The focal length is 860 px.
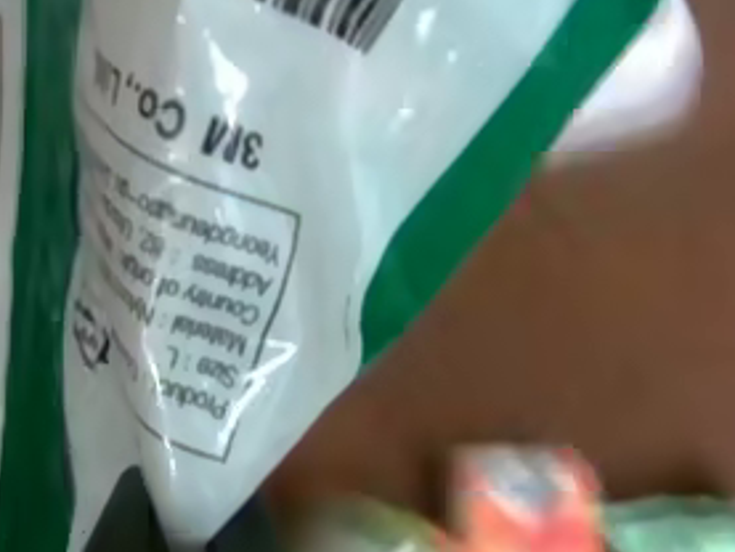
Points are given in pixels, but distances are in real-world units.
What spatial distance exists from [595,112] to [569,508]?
0.647 ft

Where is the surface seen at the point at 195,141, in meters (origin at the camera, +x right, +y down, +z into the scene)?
(-0.017, -0.013, 0.083)

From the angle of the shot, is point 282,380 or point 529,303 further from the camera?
point 529,303

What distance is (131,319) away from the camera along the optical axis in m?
0.085

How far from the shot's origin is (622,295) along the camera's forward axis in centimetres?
45.0

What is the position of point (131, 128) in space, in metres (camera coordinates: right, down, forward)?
(-0.024, -0.015, 0.084)

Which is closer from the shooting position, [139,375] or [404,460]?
[139,375]

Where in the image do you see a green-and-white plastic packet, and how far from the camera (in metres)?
[245,181], 0.085 metres

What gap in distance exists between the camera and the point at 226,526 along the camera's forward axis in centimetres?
8.0

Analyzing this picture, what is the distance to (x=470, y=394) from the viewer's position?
0.430m

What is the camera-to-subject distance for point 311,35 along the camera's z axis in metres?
0.086

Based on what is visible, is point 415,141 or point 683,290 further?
point 683,290

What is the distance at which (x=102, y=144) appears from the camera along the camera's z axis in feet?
0.280

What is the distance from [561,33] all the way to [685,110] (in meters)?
0.424

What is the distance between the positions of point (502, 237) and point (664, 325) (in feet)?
0.275

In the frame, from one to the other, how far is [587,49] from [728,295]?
377mm

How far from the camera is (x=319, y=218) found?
8.9 centimetres

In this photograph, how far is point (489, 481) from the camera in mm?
389
